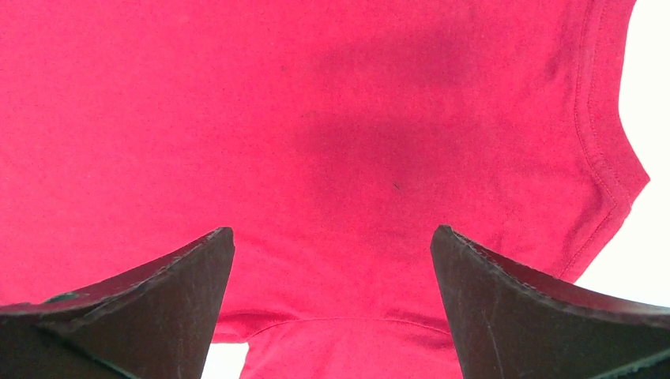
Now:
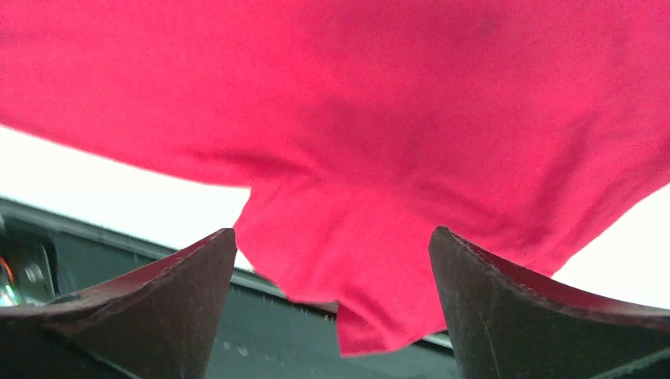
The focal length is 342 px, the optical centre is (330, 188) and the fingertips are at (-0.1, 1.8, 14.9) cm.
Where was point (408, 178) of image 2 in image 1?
[375, 307]
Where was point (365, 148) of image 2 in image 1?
[334, 291]
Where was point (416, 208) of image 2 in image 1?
[390, 331]
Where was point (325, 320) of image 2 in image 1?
out of view
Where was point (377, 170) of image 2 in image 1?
[348, 305]
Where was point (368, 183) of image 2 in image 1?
[344, 317]
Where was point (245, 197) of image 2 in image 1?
[245, 349]
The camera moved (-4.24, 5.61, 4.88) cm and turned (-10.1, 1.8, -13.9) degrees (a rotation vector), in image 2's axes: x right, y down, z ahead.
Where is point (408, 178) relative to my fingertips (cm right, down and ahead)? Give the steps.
Match in image 1: (375, 307)
Lens distortion: small
Without the rotation = (375, 307) rotated by (10.1, -1.8, 13.9) degrees = (341, 249)
Shift in y = 249 − 178 = 71 px
Pixels from centre = 249 − 188 = 61 px
Depth = (focal length × move down − pixels from centre × move ahead) ÷ shift = (342 × 5.61 − 61 × 4.88) ÷ 71 = (1918.62 − 297.68) ÷ 71 = 1620.94 ÷ 71 = 22.8 cm
Right of the camera = (x − centre x) × depth ÷ focal length = (408 − 330) × 22.8 ÷ 342 = 5.2 cm
Down from the camera = (y − centre y) × depth ÷ focal length = (178 − 188) × 22.8 ÷ 342 = -0.7 cm
Offset = (right, down, depth) − fingertips = (5.2, -0.7, 22.8) − (-0.1, 1.8, 14.9) = (5.3, -2.5, 7.9) cm
Would closing now pinch that exact spot? no
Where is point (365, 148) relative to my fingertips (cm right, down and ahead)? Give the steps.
Match in image 1: (334, 291)
Lens distortion: small
Without the rotation = (334, 291) rotated by (10.1, -1.8, 13.9) degrees = (307, 225)
Shift in y = 225 − 148 = 77 px
Pixels from centre = 225 − 188 = 37 px
Depth = (focal length × move down − pixels from centre × move ahead) ÷ shift = (342 × 5.61 − 37 × 4.88) ÷ 77 = (1918.62 − 180.56) ÷ 77 = 1738.06 ÷ 77 = 22.6 cm
Right of the camera = (x − centre x) × depth ÷ focal length = (365 − 330) × 22.6 ÷ 342 = 2.3 cm
Down from the camera = (y − centre y) × depth ÷ focal length = (148 − 188) × 22.6 ÷ 342 = -2.6 cm
Offset = (right, down, depth) − fingertips = (2.3, -2.6, 22.6) − (-0.1, 1.8, 14.9) = (2.4, -4.4, 7.7) cm
Would closing now pinch that exact spot? no
